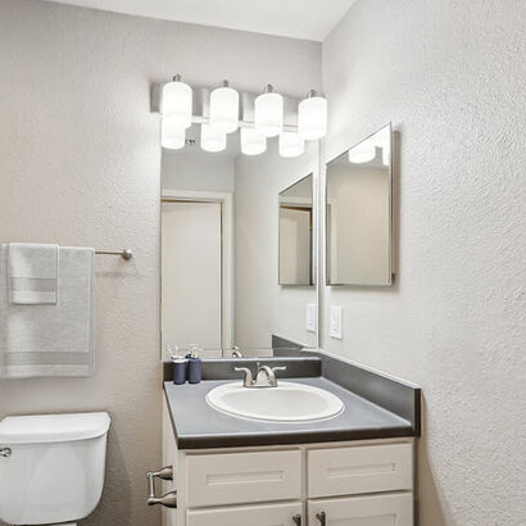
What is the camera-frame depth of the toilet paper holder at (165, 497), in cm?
130.1
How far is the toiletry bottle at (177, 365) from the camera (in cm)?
168.7
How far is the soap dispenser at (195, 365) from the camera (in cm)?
169.7
